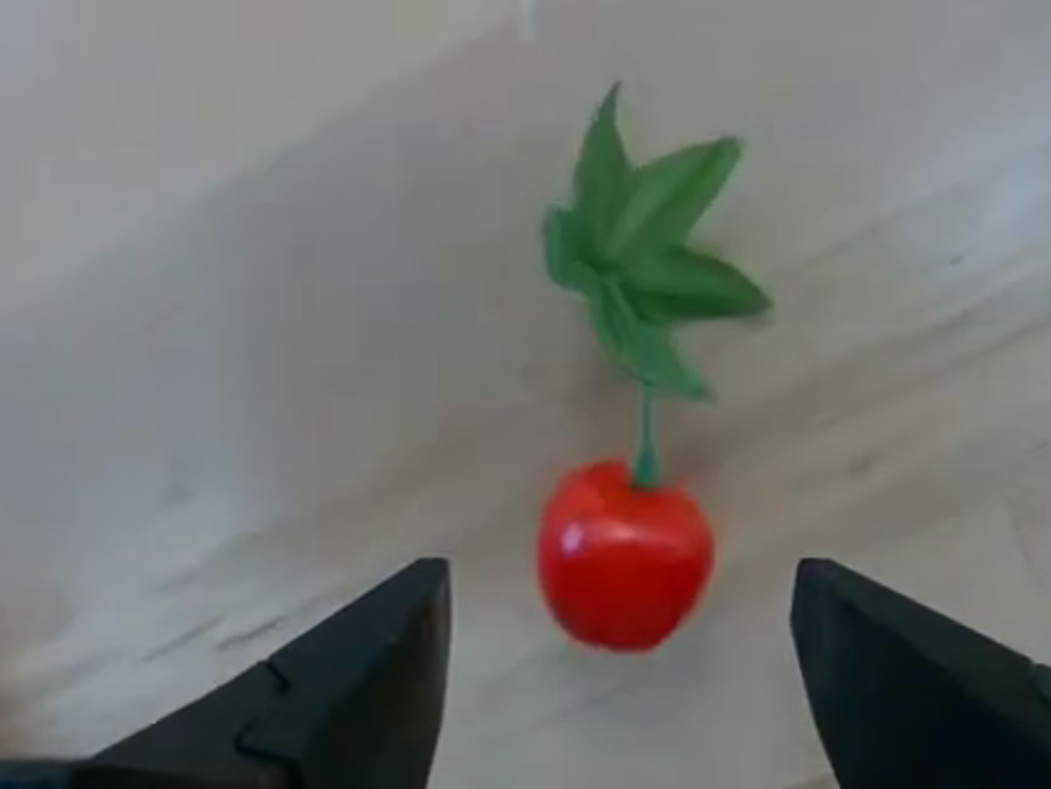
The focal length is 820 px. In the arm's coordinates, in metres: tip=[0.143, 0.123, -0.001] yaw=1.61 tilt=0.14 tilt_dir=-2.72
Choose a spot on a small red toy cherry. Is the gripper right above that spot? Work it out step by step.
Small red toy cherry: pixel (624, 556)
Where the gripper would land: (639, 599)
Gap right in the image: about -0.002 m
Gap up in the image: about 0.006 m
Image right, in the arm's axes = (cos(yaw), sin(yaw)) = (cos(1.61), sin(1.61)) = (-0.039, 0.999)
Image up, in the arm's axes = (-sin(yaw), cos(yaw)) = (-0.999, -0.039)
Move = gap right * image right + gap up * image up = -0.002 * (-0.039, 0.999) + 0.006 * (-0.999, -0.039) = (-0.006, -0.002) m
New position = tip + move = (0.143, 0.123) + (-0.006, -0.002) = (0.137, 0.121) m
Distance to move = sqrt((-0.006)^2 + (-0.002)^2) = 0.006 m
Lined up (within 0.02 m)? 0.006 < 0.02, so yes
